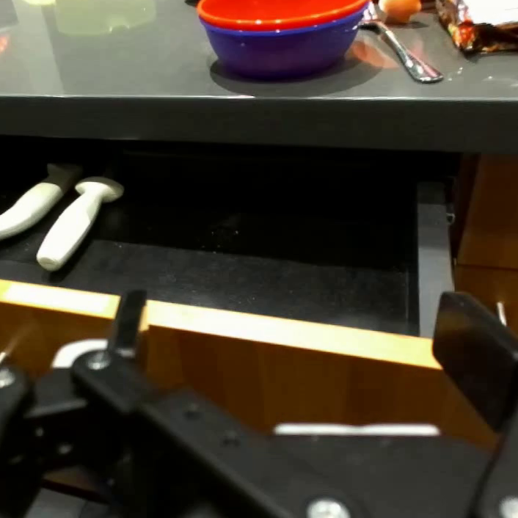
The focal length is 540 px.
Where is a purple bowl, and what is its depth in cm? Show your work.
Pixel: (281, 56)
Edge pixels: (215, 51), (353, 40)
Apparent size = √((353 - 215)² + (51 - 40)²) = 138 px
Actual size ≈ 10.9 cm
Distance = focal length × actual size / apparent size = 540 × 10.9 / 138 = 42.7 cm
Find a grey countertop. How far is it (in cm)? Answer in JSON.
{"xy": [91, 71], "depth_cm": 50.8}
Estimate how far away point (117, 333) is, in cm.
12.9
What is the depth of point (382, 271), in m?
0.423
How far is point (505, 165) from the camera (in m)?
0.407
